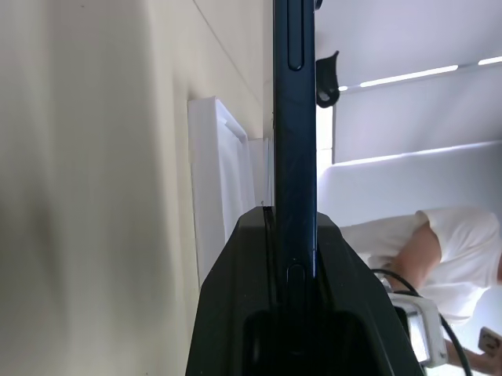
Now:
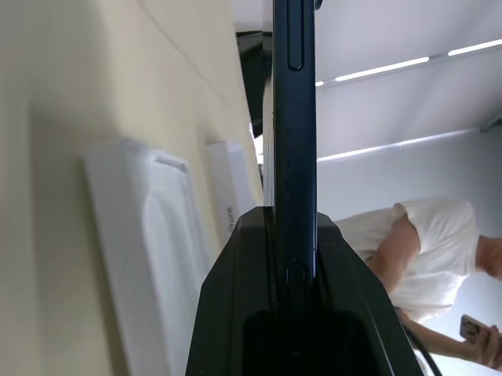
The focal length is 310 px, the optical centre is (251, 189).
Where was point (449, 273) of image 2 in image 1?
[470, 284]
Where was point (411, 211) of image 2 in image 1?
[433, 220]
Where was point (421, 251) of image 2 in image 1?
[442, 260]
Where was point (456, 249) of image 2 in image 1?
[478, 260]
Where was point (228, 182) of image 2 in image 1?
[263, 179]
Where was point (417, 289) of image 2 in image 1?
[436, 298]
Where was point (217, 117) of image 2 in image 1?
[252, 117]
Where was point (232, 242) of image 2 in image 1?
on the gripper
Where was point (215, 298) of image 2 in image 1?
on the gripper
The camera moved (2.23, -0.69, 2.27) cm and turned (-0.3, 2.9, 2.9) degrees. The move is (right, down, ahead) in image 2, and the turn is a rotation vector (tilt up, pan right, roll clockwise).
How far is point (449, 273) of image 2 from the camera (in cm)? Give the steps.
In image 1: (470, 284)
Lens distortion: small
Without the rotation = (470, 284) rotated by (0.3, -2.9, -2.9) degrees = (451, 269)
Parallax in y = 269 - 273 = -4 px, too small to triangulate
Depth ≈ 95.2 cm
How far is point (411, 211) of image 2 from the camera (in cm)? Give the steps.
In image 1: (433, 220)
Lens distortion: small
Without the rotation = (433, 220) rotated by (0.3, -2.9, -2.9) degrees = (414, 209)
Parallax in x = 414 - 411 = 3 px, too small to triangulate
Depth ≈ 93.3 cm
